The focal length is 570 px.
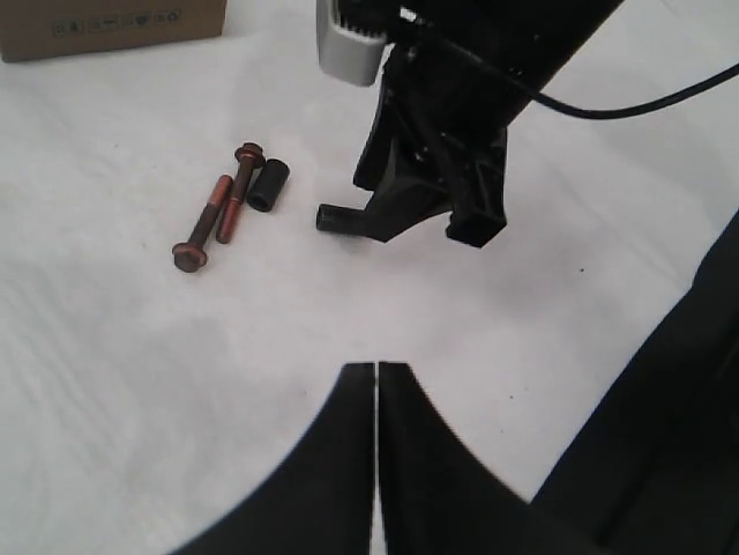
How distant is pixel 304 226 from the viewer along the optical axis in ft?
1.253

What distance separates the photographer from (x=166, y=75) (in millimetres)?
405

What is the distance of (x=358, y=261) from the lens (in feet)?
1.251

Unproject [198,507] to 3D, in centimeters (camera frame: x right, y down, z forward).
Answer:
(-8.5, 12.5, 28.2)

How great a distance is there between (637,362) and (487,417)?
13.5 cm

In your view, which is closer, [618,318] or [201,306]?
[201,306]

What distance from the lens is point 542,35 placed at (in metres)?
0.218

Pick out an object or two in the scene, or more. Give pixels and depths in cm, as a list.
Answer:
- bolts (196,237): 33.6 cm

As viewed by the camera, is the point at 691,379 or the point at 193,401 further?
the point at 691,379

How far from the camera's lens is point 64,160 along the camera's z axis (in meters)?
0.349

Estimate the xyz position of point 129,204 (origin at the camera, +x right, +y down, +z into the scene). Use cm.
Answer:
(-14.6, -3.0, 34.9)

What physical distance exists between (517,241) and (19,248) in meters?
0.327

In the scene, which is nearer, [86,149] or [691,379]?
[86,149]

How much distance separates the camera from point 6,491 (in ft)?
0.854

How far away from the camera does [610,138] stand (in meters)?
0.535

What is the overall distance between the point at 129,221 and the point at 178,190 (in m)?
0.037

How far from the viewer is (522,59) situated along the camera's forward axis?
0.225 metres

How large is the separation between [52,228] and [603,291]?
1.239 ft
